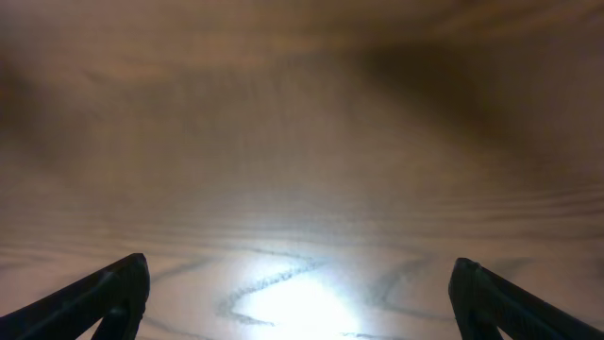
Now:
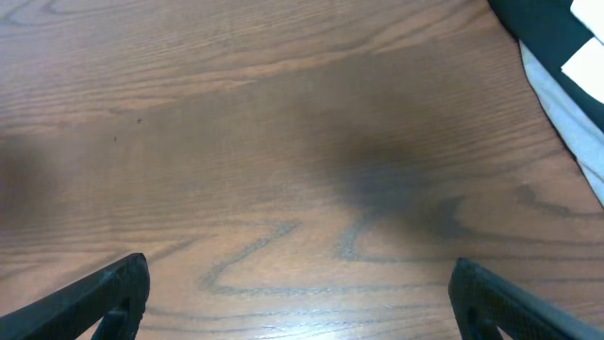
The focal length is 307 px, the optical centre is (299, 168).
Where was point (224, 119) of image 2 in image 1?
[239, 111]
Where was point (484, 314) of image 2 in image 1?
on the gripper
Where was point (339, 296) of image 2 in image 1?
out of view
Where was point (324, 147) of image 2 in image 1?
[367, 171]
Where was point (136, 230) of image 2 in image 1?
[138, 240]
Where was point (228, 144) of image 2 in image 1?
[245, 148]
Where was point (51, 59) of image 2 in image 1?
out of view
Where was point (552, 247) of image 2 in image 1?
out of view
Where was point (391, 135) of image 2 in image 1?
[455, 167]
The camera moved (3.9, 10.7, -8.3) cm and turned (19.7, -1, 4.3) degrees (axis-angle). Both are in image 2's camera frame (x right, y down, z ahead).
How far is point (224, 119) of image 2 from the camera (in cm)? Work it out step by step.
In image 1: (239, 111)
Lens distortion: small
Without the rotation = (239, 111) rotated by (-19.7, 1, -4.3) degrees = (245, 222)
Parallax in y = 222 − 119 = 103 px
Pixels from centre = 222 − 168 = 54 px
Depth = (focal length × move down − pixels from centre × move ahead) ÷ parallax = (307 × 10.7 − 54 × (-8.3)) ÷ 103 = (3284.9 − (-448.2)) ÷ 103 = 3733.1 ÷ 103 = 36.2 cm
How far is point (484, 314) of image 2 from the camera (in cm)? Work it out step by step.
In image 1: it moves with the camera, so can't triangulate
Estimated depth ≈ 7.8 cm
